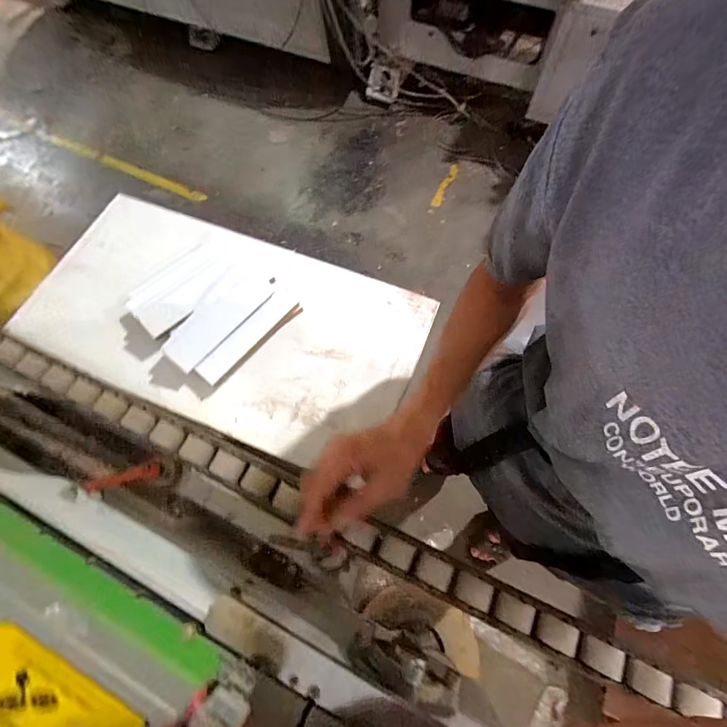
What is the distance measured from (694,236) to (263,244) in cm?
65.0

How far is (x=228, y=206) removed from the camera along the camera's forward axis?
1.788m

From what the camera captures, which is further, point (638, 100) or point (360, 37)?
point (360, 37)

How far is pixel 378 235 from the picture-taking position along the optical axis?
1.701 metres

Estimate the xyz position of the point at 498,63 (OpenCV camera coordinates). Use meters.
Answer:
(0.711, -1.574, 1.956)

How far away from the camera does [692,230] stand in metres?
0.172

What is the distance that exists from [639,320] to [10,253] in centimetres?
189.8

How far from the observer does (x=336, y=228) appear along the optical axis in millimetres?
1696

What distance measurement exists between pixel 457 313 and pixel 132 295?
558 mm

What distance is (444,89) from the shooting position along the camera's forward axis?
1.996 meters

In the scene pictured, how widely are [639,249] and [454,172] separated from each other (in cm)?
193.0

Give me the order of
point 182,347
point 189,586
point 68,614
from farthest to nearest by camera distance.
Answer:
point 182,347
point 189,586
point 68,614

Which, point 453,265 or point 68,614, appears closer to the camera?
point 68,614

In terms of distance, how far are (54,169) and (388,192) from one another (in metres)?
1.799

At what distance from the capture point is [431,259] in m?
1.645

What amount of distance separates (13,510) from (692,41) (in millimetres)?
628

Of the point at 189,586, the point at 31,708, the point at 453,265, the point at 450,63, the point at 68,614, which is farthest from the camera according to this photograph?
the point at 450,63

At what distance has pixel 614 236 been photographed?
0.209 metres

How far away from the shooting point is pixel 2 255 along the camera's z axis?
4.420 ft

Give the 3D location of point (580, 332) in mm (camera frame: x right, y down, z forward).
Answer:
(149, -21, 255)

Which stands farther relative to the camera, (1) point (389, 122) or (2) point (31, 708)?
(1) point (389, 122)

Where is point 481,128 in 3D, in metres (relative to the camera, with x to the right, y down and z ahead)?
(0.666, -1.326, 2.100)

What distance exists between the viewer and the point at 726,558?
0.655 feet
